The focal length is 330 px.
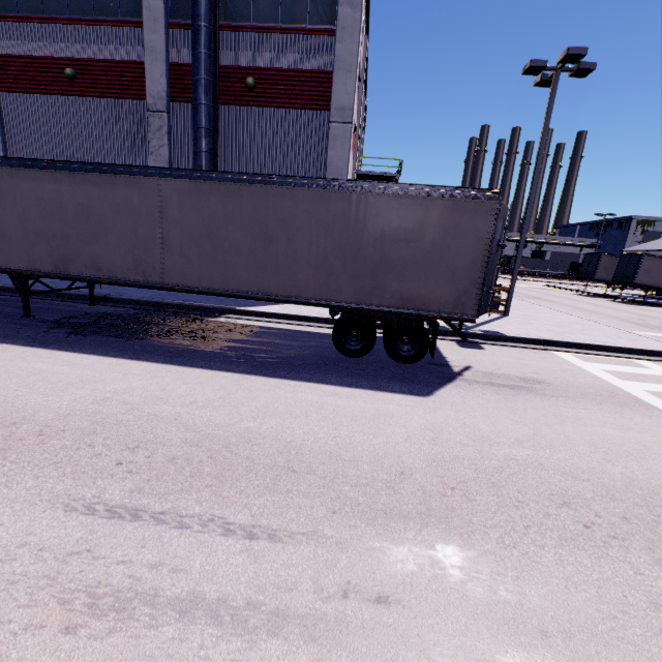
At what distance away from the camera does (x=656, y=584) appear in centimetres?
280

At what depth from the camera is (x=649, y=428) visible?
5668 mm

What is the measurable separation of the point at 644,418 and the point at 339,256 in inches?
262

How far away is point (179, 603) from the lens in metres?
2.34

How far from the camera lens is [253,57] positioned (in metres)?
13.8

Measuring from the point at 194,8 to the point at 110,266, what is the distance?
10625 mm

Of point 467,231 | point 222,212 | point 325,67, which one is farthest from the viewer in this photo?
point 325,67

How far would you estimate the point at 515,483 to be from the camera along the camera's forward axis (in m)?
3.95

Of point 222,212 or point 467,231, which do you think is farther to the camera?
point 222,212

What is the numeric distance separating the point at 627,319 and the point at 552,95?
45.9ft

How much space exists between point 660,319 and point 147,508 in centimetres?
2894

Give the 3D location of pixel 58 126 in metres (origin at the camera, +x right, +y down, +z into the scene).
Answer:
(-12.41, -9.30, 15.07)

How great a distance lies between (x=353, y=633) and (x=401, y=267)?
6.45 metres

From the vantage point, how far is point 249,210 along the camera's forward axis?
300 inches

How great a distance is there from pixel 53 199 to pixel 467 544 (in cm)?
1087

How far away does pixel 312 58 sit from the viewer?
1357 cm

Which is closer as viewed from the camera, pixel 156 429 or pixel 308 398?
pixel 156 429

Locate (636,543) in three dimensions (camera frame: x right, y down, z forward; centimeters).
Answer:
(297, 206, 321)

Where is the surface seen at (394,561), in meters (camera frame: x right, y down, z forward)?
(0.54, 1.95, 2.81)

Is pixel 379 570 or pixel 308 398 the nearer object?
pixel 379 570

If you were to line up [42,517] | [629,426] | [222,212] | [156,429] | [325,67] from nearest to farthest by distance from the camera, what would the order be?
[42,517] → [156,429] → [629,426] → [222,212] → [325,67]

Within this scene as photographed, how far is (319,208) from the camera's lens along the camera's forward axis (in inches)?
292

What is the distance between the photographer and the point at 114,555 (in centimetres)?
265
